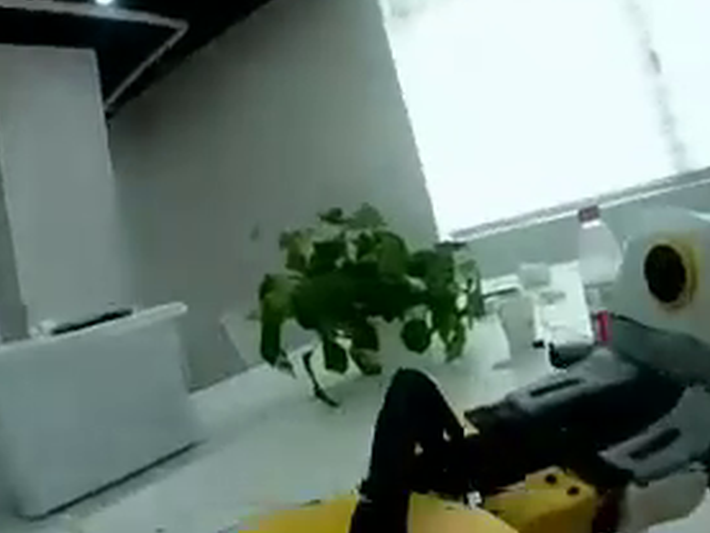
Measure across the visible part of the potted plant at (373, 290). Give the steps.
Actual span ≈ 42.1 cm
Edge pixels: (257, 290), (480, 290)
Span in the image = 480 - 257 = 223 px
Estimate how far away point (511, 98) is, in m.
2.509
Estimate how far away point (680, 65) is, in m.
2.035
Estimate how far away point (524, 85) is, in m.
2.460
